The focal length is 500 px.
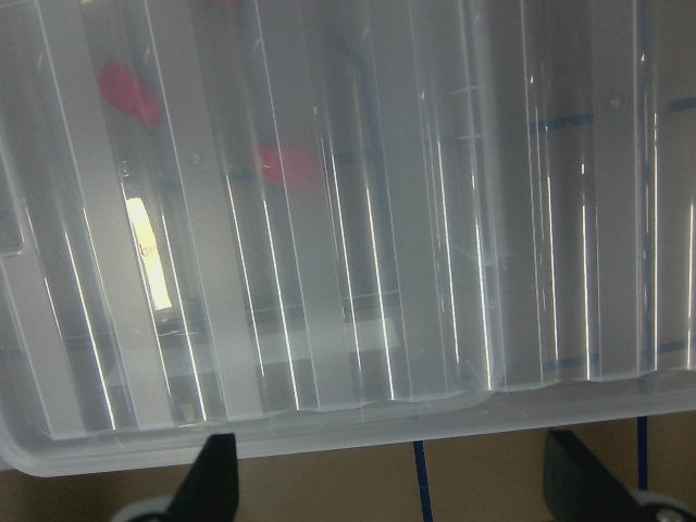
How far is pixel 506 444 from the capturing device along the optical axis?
1.756ft

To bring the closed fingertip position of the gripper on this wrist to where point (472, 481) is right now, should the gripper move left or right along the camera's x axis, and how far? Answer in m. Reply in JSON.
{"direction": "right", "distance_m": 0.117}

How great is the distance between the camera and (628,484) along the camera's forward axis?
21.58 inches

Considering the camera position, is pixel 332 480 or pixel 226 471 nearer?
pixel 226 471

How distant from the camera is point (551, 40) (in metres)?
0.45

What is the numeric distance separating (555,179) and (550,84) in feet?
0.28

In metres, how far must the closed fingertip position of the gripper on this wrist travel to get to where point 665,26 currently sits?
0.47

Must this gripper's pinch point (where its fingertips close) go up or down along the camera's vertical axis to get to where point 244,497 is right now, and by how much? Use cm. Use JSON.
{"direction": "down", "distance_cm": 20.1}

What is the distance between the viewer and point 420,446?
53.7 centimetres

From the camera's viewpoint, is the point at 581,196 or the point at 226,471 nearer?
the point at 226,471

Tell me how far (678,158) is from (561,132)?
0.377ft

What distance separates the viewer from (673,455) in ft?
1.77

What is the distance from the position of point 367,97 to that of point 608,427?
423mm

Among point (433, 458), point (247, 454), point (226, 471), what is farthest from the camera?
point (433, 458)

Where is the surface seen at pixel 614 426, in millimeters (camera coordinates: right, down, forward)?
(276, 180, 532)

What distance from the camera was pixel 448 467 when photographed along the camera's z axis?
54.0 centimetres

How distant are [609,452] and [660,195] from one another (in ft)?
0.91

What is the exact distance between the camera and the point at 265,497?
0.55m

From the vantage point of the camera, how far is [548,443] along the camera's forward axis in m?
0.14

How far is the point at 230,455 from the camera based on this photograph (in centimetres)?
13.6

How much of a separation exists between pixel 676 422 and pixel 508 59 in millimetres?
416

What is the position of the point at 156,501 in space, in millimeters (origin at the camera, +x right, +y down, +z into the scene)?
(-216, 265, 544)

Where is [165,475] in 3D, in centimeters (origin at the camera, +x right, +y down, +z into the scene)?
(-20.3, 23.5, 53.9)

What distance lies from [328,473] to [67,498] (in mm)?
287

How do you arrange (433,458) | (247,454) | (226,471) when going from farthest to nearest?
(433,458)
(247,454)
(226,471)

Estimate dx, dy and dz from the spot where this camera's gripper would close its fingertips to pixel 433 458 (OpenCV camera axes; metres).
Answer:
(0.074, 0.155, 0.379)

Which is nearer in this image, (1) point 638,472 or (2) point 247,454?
(2) point 247,454
